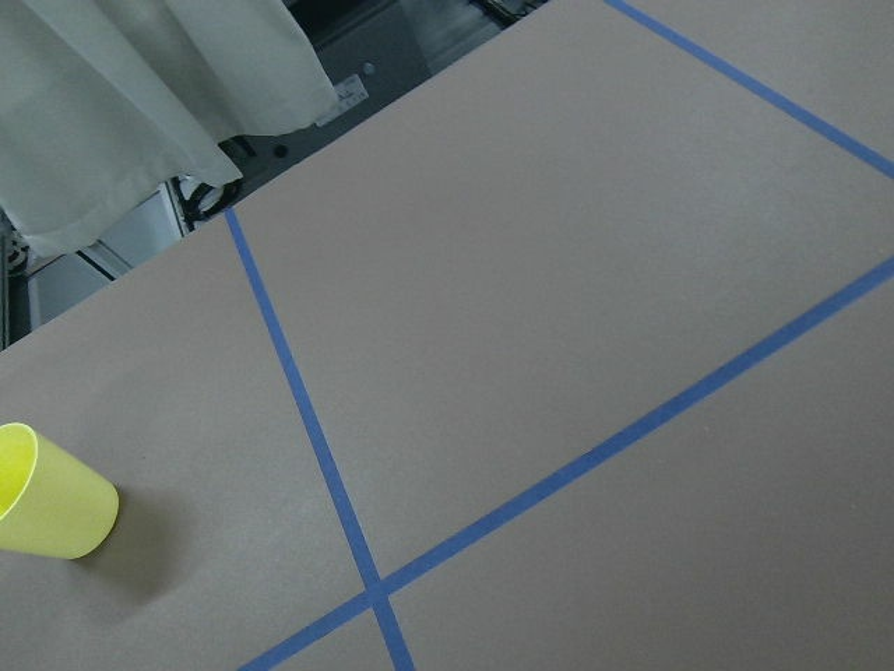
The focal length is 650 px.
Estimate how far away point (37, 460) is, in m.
0.40
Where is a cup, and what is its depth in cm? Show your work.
Location: (57, 503)
Endpoints: (59, 448), (59, 557)
Size in pixels = 557 - 448 = 109 px
Real size ≈ 7.4 cm
Distance = focal length * real size / size in pixels = 650 * 7.4 / 109 = 44.1 cm
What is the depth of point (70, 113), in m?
1.04
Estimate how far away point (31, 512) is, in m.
0.39
